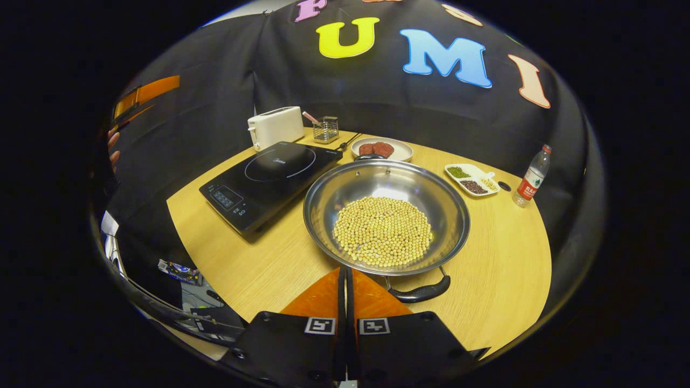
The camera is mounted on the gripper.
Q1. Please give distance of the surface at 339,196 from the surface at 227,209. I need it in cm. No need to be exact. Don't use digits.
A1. Twenty-three centimetres.

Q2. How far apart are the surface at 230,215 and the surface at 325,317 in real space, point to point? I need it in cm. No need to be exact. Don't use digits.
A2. Twenty-eight centimetres.

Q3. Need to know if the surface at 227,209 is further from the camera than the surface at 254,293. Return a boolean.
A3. True

